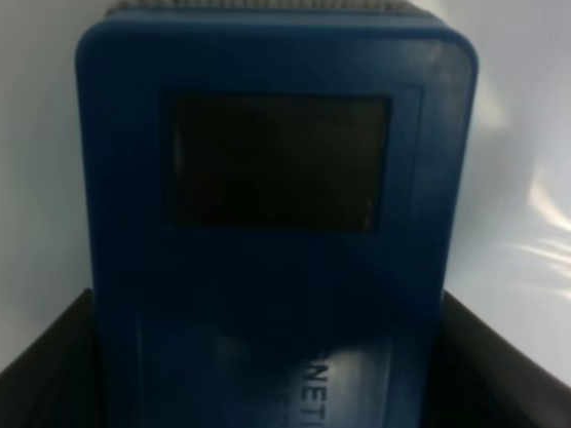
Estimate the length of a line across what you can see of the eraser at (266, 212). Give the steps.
Physical size ≈ 5.4 cm
Edges: (88, 212), (453, 212)
Size in pixels = 453 − 88 = 365 px
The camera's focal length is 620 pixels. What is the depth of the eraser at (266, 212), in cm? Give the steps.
Distance = focal length × physical size / size in pixels = 620 × 5.4 / 365 = 9.2 cm
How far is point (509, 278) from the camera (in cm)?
13.2
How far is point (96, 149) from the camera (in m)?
0.090
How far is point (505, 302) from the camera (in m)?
0.134
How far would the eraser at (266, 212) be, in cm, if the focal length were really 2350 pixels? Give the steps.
Distance = focal length × physical size / size in pixels = 2350 × 5.4 / 365 = 34.8 cm
